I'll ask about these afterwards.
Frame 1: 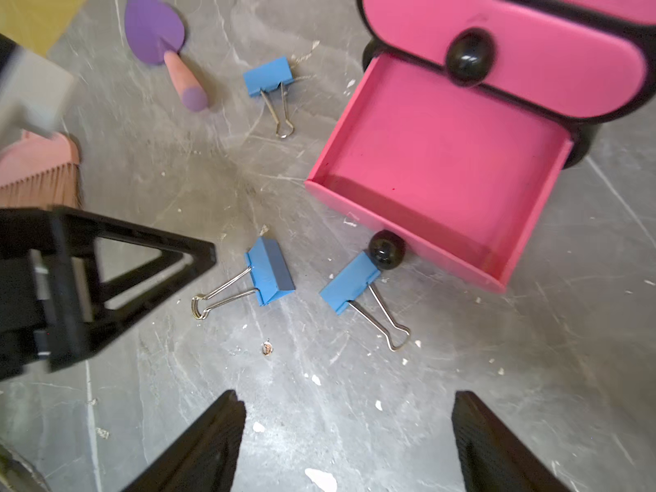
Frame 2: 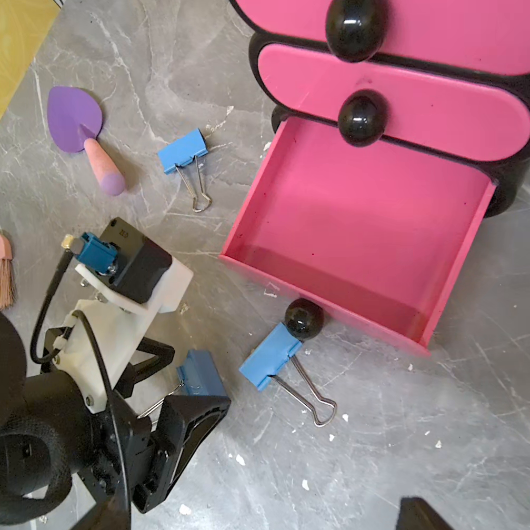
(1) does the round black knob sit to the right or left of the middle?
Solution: Right
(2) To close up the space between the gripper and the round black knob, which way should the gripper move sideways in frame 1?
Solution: Right
